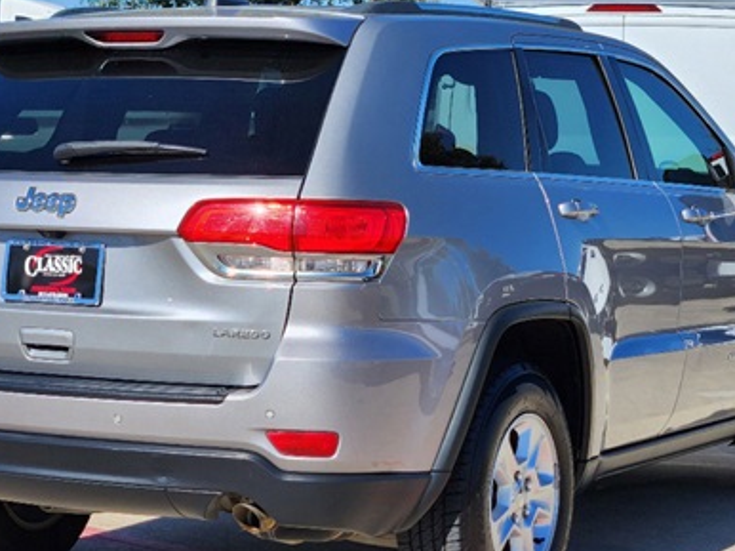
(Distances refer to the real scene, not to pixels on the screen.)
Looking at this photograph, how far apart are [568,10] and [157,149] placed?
6.75 metres

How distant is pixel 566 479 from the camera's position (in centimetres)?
571

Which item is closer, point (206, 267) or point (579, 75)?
point (206, 267)

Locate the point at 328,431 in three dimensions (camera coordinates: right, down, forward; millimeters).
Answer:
(-102, 408, 4732)

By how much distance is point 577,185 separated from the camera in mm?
5931

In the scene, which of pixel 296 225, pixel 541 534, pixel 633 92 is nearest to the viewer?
pixel 296 225

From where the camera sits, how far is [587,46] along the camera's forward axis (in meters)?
6.41

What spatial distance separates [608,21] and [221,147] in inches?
266

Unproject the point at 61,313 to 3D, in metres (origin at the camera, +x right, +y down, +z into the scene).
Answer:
(-0.84, 0.10, 4.95)

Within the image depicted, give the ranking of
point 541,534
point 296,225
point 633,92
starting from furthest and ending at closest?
point 633,92 → point 541,534 → point 296,225

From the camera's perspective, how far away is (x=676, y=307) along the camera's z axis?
256 inches

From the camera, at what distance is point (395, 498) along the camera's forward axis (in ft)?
16.0

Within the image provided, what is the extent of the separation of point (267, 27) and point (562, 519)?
1819 millimetres

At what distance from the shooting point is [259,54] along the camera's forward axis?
5141mm

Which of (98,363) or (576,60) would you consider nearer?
(98,363)

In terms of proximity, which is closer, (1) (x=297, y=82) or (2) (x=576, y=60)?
(1) (x=297, y=82)

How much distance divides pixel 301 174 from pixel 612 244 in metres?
1.56

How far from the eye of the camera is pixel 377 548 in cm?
669

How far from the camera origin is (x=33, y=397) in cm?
496

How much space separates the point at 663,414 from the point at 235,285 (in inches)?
88.8

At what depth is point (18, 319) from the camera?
5.01 m

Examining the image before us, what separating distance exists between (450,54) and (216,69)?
31.2 inches

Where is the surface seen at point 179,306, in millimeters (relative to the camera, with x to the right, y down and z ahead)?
(-499, 81, 4814)
